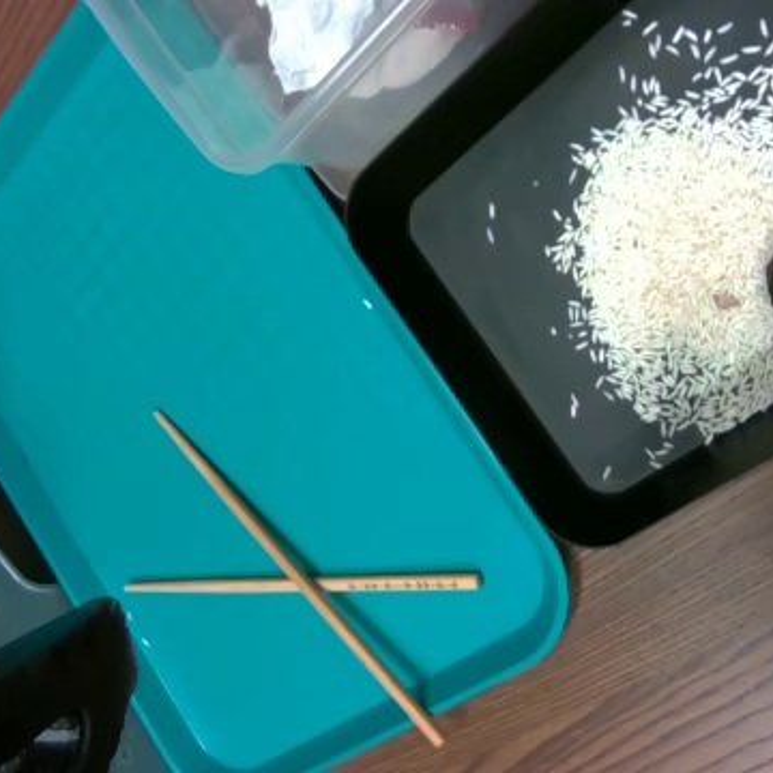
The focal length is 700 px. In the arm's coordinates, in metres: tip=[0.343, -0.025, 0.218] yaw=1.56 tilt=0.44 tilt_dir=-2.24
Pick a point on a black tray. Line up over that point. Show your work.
Black tray: at (593, 516)
Going straight down, the gripper lands at: (645, 385)
Offset right in the image: about -0.019 m
Offset up in the image: about -0.058 m
Image right, in the arm's axes = (cos(yaw), sin(yaw)) = (cos(1.56), sin(1.56)) = (0.011, 1.000)
Image up, in the arm's axes = (-sin(yaw), cos(yaw)) = (-1.000, 0.011)
Move = offset right * image right + offset up * image up = -0.019 * (0.011, 1.000) + (-0.058) * (-1.000, 0.011) = (0.058, -0.020) m
Target = tip + move = (0.343, -0.025) + (0.058, -0.020) = (0.401, -0.045) m
Distance to move = sqrt(0.058^2 + (-0.020)^2) = 0.061 m
Lined up already (within 0.02 m)? 0.061 >= 0.02, so no
